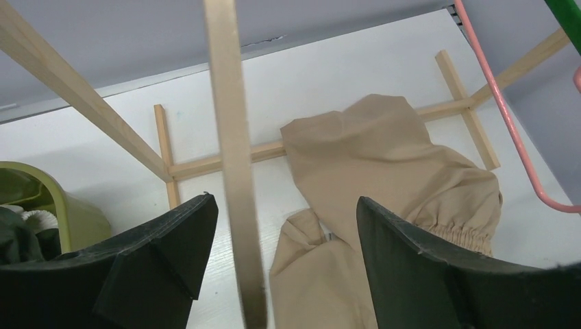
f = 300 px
Which way should I jog the tool to line it up with the wooden bar at column 25, row 46, left or right?
Options: left | right
Answer: left
How much approach distance remains between the fingertips and the wooden bar at column 25, row 46?
Options: 4.5 centimeters | 9.3 centimeters
Answer: 9.3 centimeters
